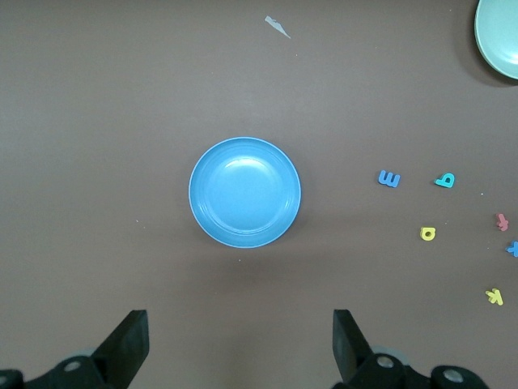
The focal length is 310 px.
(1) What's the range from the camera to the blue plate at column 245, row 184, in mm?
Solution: 569mm.
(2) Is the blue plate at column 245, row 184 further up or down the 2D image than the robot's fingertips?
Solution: Up.
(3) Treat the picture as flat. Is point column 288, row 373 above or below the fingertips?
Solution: Below.
